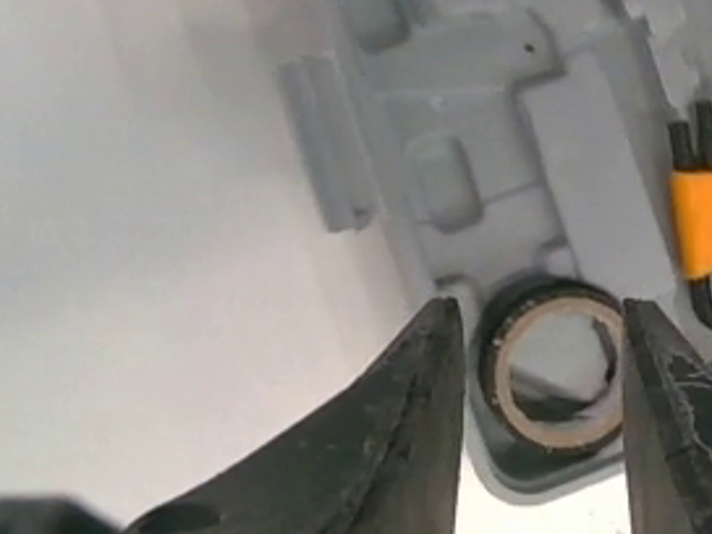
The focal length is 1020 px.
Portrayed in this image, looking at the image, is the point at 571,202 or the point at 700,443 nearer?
the point at 700,443

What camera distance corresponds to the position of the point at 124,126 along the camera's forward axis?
269mm

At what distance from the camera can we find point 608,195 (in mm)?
259

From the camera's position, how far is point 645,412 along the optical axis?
10.3 cm

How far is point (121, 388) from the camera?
0.27m

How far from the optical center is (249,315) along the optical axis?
274 millimetres

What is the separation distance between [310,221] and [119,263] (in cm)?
4.8

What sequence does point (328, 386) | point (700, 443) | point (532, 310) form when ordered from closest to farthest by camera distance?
point (700, 443) < point (532, 310) < point (328, 386)

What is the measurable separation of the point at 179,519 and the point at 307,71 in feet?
0.56

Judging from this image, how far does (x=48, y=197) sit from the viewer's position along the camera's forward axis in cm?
27.1

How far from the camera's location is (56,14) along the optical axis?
267 millimetres

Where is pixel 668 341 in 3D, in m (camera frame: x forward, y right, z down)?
(0.121, 0.038, 0.009)

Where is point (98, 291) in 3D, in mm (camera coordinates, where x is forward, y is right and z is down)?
(272, -63, 6)

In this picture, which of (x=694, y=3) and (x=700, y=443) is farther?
(x=694, y=3)

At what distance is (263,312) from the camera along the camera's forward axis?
27.4 centimetres

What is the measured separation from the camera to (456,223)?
10.59 inches

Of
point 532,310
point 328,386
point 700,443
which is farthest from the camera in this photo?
point 328,386

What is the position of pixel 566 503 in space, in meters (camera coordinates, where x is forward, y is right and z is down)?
(0.280, 0.058, 0.065)

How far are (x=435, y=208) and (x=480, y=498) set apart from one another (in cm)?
8.0

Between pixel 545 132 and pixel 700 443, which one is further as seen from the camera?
pixel 545 132

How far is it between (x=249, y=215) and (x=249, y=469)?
7.21 inches

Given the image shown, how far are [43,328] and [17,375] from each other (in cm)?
1.3

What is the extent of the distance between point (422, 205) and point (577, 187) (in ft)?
0.13
